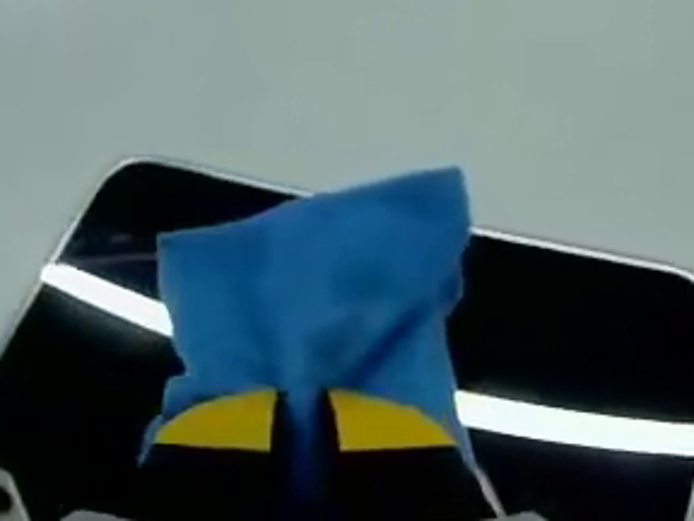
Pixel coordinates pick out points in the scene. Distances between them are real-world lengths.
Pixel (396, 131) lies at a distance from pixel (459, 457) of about 0.128 metres.
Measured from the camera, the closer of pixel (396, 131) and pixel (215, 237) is pixel (215, 237).
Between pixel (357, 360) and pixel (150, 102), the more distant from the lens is pixel (150, 102).
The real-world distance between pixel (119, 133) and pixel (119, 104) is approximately 0.021 metres.
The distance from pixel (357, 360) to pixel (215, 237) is 0.050 metres.
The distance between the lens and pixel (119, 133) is 0.209 metres.
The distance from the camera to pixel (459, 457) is 0.090 metres.
